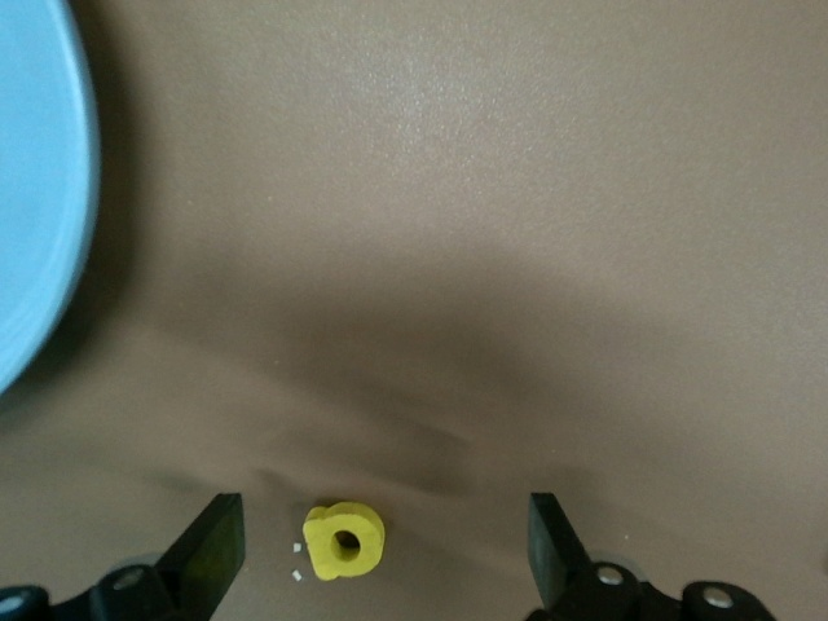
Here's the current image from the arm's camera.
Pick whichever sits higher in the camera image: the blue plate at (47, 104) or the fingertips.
the blue plate at (47, 104)
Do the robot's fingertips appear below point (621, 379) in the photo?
yes
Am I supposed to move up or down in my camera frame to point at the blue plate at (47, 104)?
up
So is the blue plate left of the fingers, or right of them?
left
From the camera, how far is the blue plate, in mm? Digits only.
131
